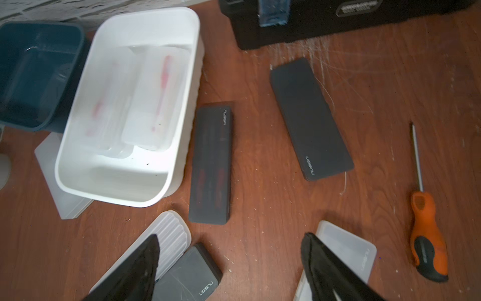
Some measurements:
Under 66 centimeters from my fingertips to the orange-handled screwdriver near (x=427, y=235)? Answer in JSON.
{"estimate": true}
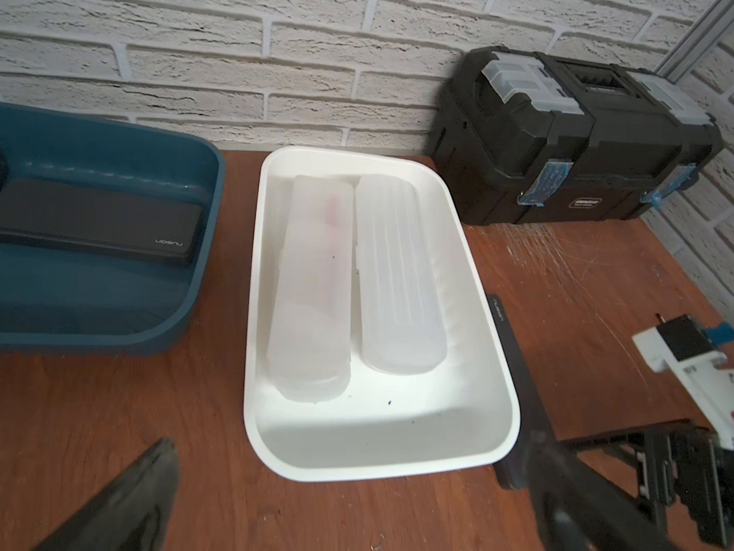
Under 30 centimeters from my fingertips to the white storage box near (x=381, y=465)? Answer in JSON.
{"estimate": true}
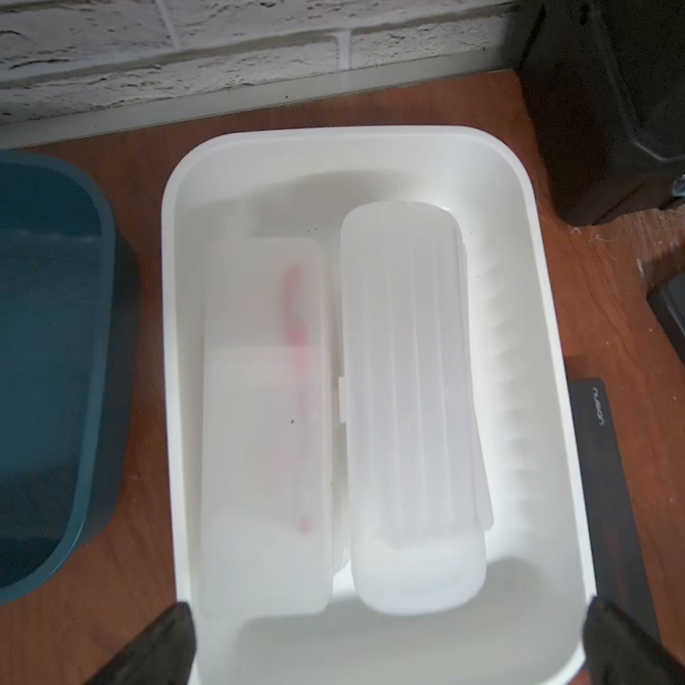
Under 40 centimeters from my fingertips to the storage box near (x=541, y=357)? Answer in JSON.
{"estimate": true}
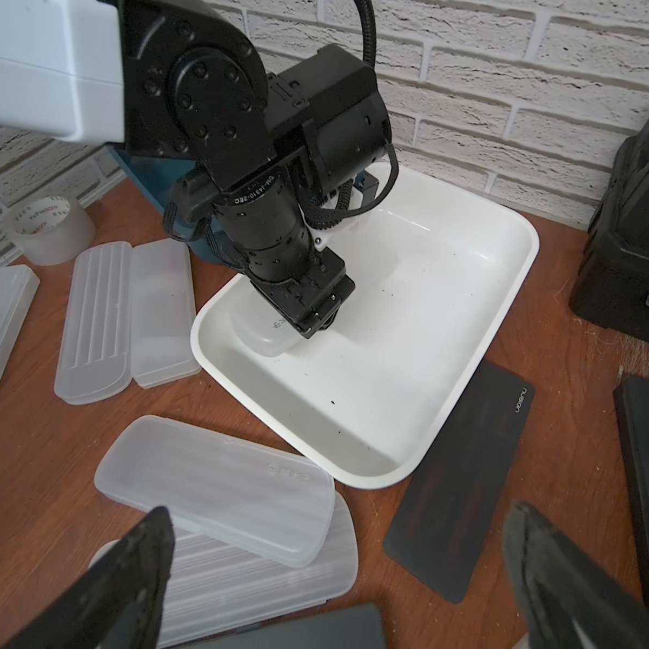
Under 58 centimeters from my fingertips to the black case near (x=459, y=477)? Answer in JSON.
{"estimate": true}
